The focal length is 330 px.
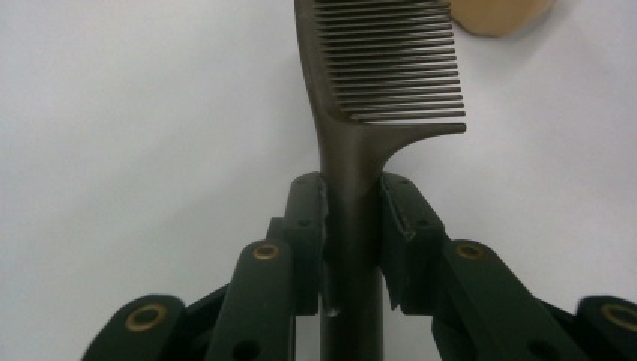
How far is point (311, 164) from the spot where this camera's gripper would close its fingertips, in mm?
41

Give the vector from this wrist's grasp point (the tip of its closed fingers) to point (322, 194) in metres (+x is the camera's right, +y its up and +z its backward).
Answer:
(-0.009, 0.004, 0.028)

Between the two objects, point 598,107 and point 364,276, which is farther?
point 598,107

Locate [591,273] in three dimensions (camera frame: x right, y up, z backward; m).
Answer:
(0.120, -0.041, -0.142)

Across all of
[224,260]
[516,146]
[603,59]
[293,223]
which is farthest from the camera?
[603,59]

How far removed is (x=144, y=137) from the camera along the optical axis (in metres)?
0.147

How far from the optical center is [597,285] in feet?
0.461

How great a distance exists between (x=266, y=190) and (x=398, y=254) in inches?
3.24

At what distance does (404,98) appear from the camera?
0.088 m

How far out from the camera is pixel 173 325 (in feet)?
0.177

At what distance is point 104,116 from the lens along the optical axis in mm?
149

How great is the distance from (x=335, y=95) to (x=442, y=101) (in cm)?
2.9

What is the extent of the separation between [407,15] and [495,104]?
101 millimetres

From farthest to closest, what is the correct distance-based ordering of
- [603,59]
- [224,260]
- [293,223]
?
[603,59] > [224,260] > [293,223]

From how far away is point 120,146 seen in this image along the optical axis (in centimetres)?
14.5

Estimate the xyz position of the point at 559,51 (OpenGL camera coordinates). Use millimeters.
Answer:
(138, 74, -185)

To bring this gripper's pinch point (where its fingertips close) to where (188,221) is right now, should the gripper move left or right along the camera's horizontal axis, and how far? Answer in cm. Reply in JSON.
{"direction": "left", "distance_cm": 6.4}

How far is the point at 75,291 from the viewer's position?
4.87 inches

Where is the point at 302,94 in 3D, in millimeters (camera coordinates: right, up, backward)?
(-8, 43, -162)

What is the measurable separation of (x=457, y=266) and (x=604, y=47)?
210mm

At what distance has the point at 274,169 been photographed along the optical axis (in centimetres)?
14.7

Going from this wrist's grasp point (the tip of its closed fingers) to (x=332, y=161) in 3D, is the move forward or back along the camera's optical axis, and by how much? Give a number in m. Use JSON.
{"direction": "back", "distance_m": 0.027}

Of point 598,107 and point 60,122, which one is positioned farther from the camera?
point 598,107

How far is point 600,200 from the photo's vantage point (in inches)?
6.09

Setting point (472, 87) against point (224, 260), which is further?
point (472, 87)

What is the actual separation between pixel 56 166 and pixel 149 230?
2.03 inches

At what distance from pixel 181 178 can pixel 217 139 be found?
2.4 cm
